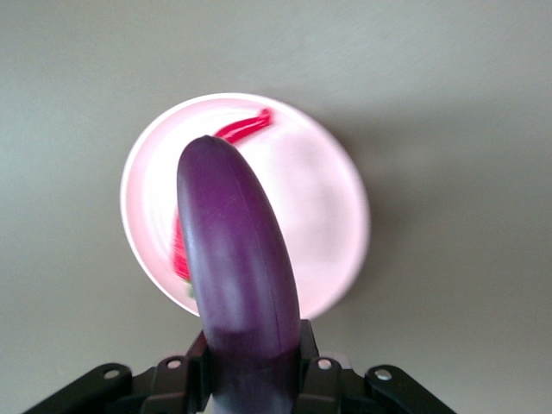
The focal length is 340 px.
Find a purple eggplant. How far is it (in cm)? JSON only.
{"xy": [238, 259], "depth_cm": 11.5}
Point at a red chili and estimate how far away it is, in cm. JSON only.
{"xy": [240, 129], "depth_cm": 25.6}
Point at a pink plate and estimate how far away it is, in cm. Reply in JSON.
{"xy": [309, 178], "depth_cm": 26.1}
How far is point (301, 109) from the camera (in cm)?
25.2
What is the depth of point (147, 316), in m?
0.343
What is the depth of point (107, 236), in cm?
32.1
